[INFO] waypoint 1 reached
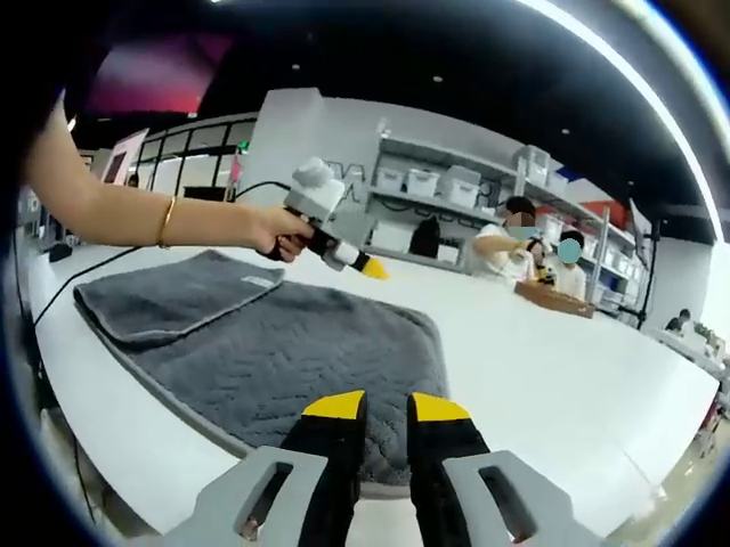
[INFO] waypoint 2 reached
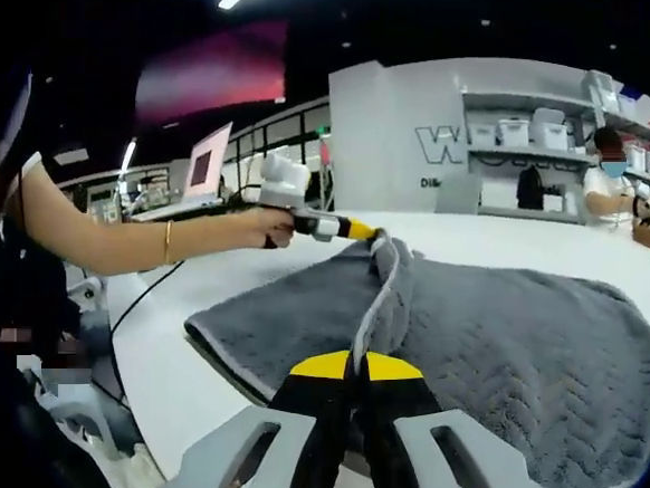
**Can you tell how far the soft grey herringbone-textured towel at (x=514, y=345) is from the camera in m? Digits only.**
0.13

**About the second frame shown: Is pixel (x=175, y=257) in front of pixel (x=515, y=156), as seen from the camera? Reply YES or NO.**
YES

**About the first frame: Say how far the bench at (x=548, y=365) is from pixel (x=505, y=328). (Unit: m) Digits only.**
0.14

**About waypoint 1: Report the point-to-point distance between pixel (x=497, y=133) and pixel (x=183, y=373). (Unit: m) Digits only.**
4.02

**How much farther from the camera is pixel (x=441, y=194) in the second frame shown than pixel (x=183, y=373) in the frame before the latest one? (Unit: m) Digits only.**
1.93

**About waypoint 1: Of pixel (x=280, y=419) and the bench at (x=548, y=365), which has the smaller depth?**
pixel (x=280, y=419)

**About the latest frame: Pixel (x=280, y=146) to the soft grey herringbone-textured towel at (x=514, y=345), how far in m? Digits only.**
5.19

